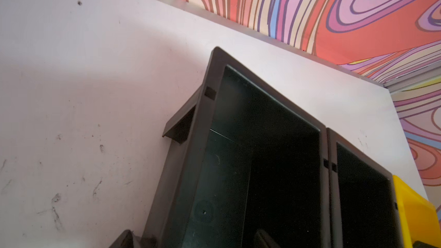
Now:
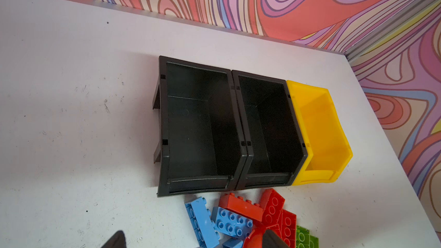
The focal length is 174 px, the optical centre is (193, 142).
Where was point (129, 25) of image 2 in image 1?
[125, 14]
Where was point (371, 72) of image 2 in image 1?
[414, 113]
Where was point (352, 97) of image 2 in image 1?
[399, 147]
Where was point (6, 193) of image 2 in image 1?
out of view
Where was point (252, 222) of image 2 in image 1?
out of view
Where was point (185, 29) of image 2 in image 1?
[219, 35]
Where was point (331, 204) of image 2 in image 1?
out of view
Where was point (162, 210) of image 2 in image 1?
out of view
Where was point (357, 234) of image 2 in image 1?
out of view
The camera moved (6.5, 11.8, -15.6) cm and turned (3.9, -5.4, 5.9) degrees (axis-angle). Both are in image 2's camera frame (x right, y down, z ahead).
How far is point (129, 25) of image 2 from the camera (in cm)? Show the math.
Match in image 1: (125, 14)
Lens distortion: small, but non-square pixels can throw off triangulation
Estimated depth ≈ 35.0 cm
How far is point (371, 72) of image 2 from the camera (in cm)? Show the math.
Match in image 1: (414, 113)
Lens distortion: small
Corrected for the turn = (414, 113) rotated by (-3.9, 5.4, -5.9) degrees = (455, 96)
Disparity in x = 455 − 371 = 84 px
Pixels from centre = 455 − 193 = 262 px
Depth = (focal length × move right − pixels from centre × move ahead) ÷ disparity = (174 × 6.5 − 262 × (-15.6)) ÷ 84 = (1131 − (-4087.2)) ÷ 84 = 5218.2 ÷ 84 = 62.1 cm
